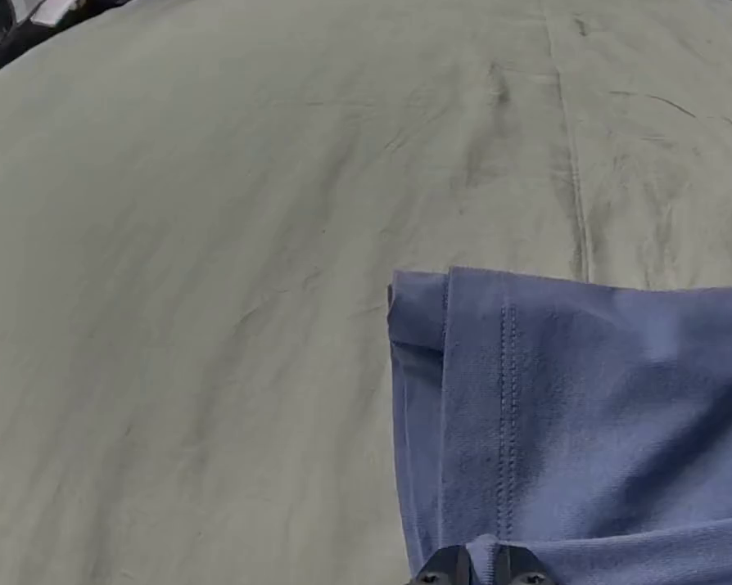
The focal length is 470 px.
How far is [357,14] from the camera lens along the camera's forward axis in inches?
16.25

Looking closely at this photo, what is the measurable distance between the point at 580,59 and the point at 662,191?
0.576 ft

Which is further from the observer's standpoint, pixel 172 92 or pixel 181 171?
pixel 172 92

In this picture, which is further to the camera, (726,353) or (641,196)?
(641,196)

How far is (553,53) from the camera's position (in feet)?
1.053

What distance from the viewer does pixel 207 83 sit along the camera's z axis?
326 millimetres

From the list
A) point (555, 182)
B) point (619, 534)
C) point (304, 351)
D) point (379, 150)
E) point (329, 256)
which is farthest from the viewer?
point (379, 150)

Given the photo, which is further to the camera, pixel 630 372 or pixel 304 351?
pixel 304 351

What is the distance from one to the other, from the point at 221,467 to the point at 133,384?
0.164 feet

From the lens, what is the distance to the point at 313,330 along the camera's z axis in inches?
6.36

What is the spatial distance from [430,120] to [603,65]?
0.578 ft

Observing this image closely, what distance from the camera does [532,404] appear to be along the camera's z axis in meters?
0.124

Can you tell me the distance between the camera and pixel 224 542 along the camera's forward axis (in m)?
0.117

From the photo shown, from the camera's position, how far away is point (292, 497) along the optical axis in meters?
0.124

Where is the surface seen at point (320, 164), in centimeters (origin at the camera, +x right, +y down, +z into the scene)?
(-2.4, -6.4, 23.0)

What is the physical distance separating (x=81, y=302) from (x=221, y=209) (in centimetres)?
7.6

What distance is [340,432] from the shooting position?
13.6cm

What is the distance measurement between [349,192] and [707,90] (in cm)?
31.5

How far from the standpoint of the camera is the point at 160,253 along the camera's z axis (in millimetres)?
200

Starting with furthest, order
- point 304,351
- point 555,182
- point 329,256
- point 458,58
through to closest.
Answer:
point 458,58 → point 555,182 → point 329,256 → point 304,351

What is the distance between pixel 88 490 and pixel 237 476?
0.056 metres

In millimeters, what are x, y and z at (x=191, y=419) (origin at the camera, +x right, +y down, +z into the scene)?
(-58, 39, 144)

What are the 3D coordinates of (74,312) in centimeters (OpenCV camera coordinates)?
(-12.9, 0.5, 18.4)
